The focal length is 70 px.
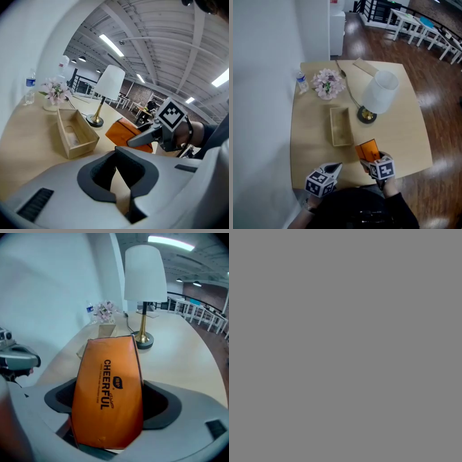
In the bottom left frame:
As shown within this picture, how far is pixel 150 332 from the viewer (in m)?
0.393

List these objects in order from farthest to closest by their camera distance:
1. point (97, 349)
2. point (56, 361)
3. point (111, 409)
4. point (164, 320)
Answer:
1. point (164, 320)
2. point (56, 361)
3. point (97, 349)
4. point (111, 409)

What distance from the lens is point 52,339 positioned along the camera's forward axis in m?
0.348

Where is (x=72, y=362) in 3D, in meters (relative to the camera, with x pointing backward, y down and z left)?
(-0.317, 0.077, 0.222)

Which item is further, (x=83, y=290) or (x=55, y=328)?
(x=83, y=290)

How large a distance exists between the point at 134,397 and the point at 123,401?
0.015m

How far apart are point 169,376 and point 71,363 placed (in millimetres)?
442

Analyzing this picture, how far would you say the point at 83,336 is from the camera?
47.5 cm

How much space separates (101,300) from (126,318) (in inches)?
20.20

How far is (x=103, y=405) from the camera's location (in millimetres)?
69

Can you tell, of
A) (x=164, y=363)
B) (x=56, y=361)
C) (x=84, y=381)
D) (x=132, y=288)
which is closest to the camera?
(x=84, y=381)

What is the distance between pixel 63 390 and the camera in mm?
67

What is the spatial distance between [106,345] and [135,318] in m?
0.556

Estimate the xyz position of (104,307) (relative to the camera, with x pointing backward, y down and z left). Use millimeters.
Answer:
(-388, -257, 63)

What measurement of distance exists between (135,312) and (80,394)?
79.8 centimetres

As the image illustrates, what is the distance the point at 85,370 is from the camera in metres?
0.097

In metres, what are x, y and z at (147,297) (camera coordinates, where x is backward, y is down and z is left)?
(-0.154, -0.139, -0.095)

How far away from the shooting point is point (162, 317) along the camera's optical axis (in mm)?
519

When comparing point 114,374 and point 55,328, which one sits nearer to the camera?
point 114,374

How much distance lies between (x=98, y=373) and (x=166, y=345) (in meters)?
0.356

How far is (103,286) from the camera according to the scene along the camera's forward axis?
0.755 meters

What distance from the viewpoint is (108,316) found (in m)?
0.415

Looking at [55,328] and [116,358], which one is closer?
[116,358]
